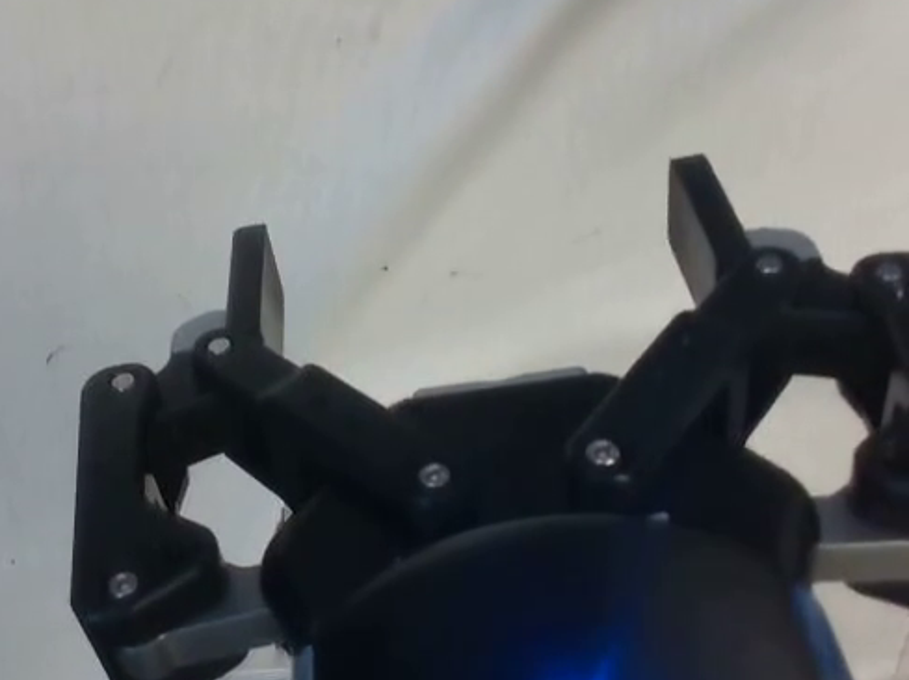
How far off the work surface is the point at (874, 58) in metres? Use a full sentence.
Measured up from the work surface, the point at (874, 58) is at 0.000 m.
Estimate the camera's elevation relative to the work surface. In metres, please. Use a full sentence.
The camera is 0.521 m above the work surface.
